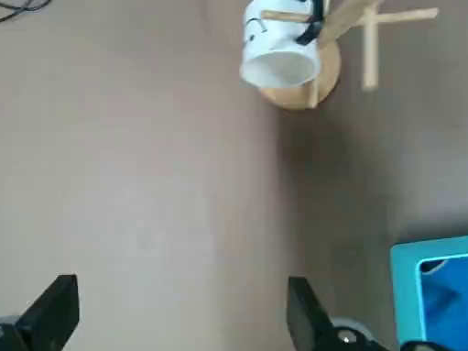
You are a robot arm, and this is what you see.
Where do I need to move, side to side and up and down, to be pointing at the white mug located at <280, 46>? (Unit: centimeters) Return JSON. Count right and down as positive.

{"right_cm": 9.0, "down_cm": -15.3}

fingertips to the white mug located at <280, 46>, forward component along the approach axis only? (Unit: centimeters) Return JSON.

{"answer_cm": 26.4}

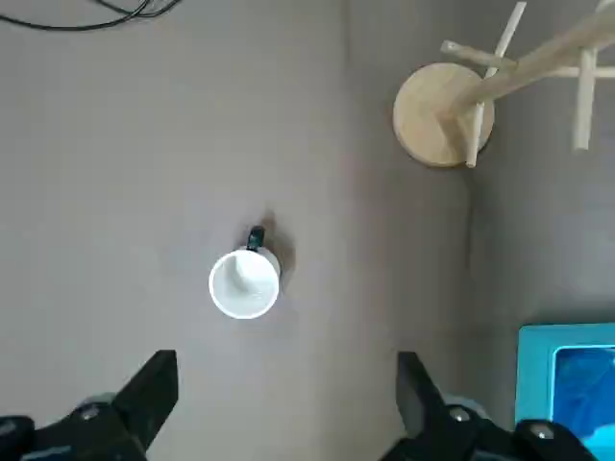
fingertips to the mug located at <244, 282>, forward component along the approach axis only? (Unit: centimeters) Return JSON.

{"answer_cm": 43.0}

